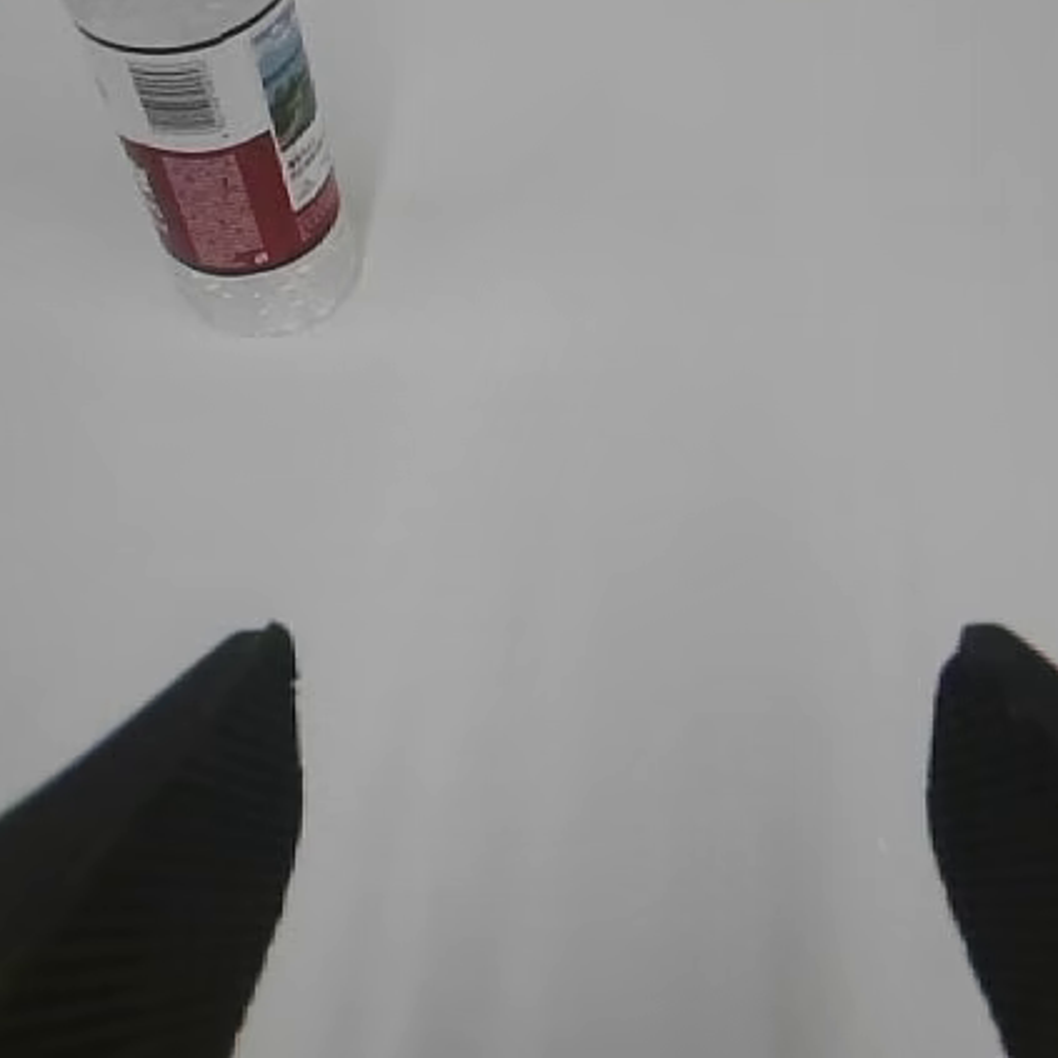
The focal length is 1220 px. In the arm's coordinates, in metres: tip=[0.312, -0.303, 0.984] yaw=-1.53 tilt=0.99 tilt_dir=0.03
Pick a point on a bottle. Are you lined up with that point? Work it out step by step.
Bottle: pixel (206, 98)
Going straight down, the gripper lands at: (578, 994)
Offset right in the picture ≈ -0.110 m
Offset up in the picture ≈ 0.228 m
Picture right, in the arm's axes = (cos(yaw), sin(yaw)) = (cos(-1.53), sin(-1.53)) = (0.041, -0.999)
Picture up, in the arm's axes = (-sin(yaw), cos(yaw)) = (0.999, 0.041)
Move = offset right * picture right + offset up * picture up = -0.110 * (0.041, -0.999) + 0.228 * (0.999, 0.041) = (0.223, 0.119) m
New position = tip + move = (0.312, -0.303) + (0.223, 0.119) = (0.535, -0.184) m
Distance to move = sqrt(0.223^2 + 0.119^2) = 0.253 m
Lined up (within 0.02 m)? 0.253 >= 0.02, so no
